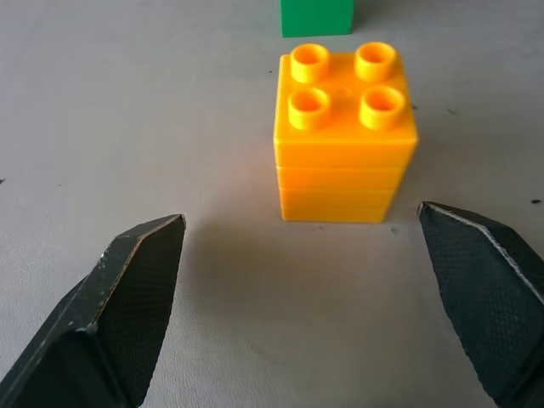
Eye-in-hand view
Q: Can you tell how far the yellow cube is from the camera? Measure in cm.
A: about 7.5 cm
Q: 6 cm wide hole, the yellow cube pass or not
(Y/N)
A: Y
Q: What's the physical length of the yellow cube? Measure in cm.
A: about 4.7 cm
